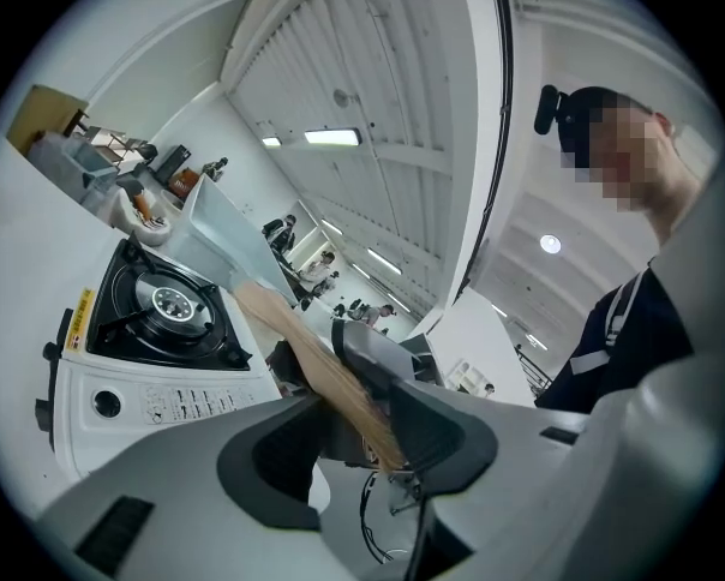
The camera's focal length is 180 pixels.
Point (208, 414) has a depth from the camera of 0.13 metres.
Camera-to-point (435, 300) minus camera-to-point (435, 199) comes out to 2.85 metres.
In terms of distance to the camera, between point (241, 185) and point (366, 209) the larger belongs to point (241, 185).
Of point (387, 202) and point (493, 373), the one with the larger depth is point (493, 373).
